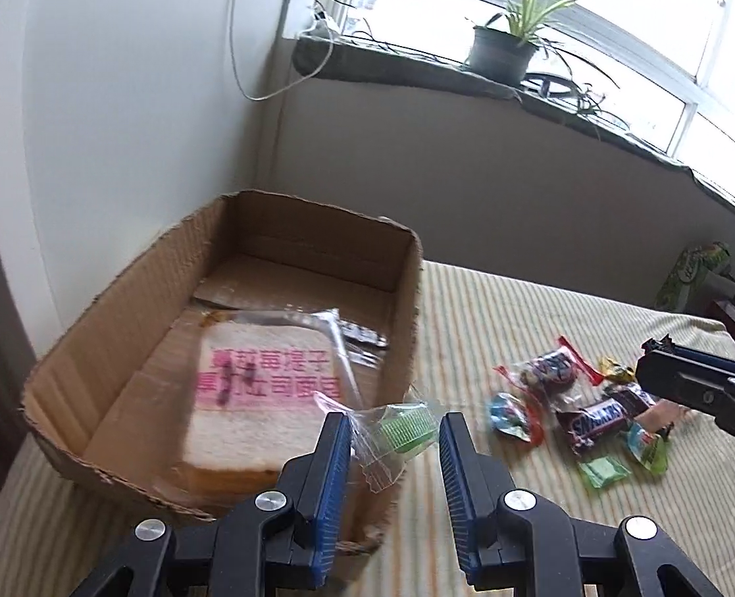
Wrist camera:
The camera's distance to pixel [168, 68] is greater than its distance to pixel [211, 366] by 10.2 cm.
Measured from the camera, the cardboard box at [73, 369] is 16.6 cm away.
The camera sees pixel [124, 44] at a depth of 21.5 cm.
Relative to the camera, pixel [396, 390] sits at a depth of 20.9 cm.
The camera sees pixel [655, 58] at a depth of 115.4 cm.
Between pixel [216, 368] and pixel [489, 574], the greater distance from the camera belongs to pixel [216, 368].
